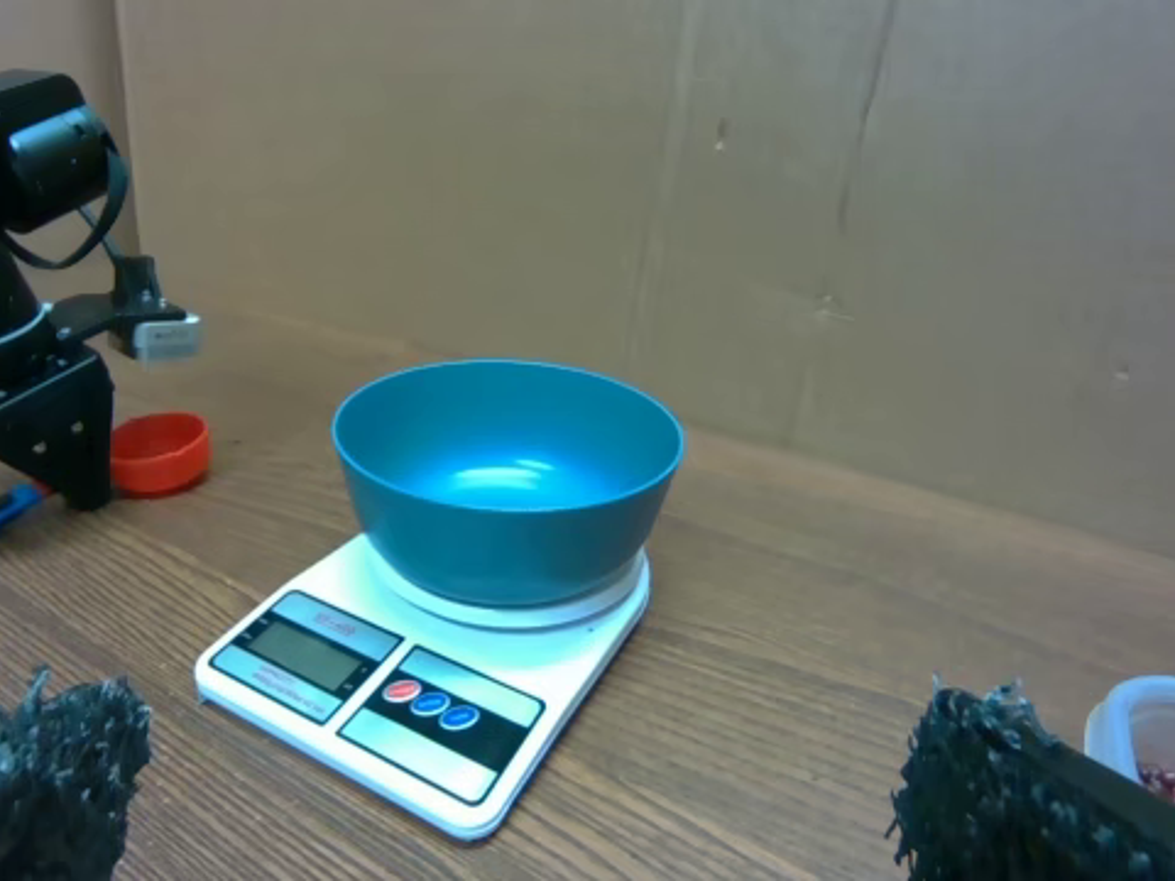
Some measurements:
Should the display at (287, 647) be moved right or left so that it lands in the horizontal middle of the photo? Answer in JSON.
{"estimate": "right"}
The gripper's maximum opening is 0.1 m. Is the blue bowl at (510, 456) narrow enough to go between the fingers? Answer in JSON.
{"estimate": false}
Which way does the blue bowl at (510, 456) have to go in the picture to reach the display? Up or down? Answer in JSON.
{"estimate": "down"}
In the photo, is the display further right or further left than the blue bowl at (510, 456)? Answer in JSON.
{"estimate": "left"}
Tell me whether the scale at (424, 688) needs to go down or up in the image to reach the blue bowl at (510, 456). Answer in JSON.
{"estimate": "up"}
